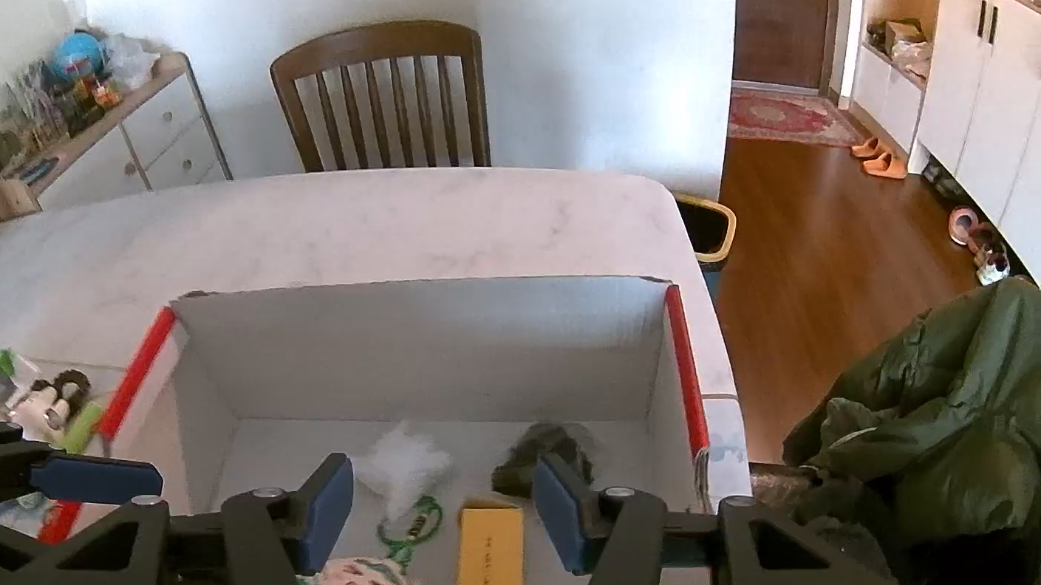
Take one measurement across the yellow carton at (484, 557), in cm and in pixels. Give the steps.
Real span ≈ 3.2 cm
Edges: (456, 557), (524, 559)
Span in pixels = √((524 - 456)² + (559 - 557)²) = 68 px
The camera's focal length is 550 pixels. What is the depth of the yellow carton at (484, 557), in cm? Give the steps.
Depth = focal length · real span / span in pixels = 550 · 3.2 / 68 = 25.9 cm
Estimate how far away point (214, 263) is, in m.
0.519
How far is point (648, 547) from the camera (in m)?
0.074
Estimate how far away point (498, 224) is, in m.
0.485
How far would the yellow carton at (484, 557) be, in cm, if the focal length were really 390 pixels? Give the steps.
Depth = focal length · real span / span in pixels = 390 · 3.2 / 68 = 18.4 cm
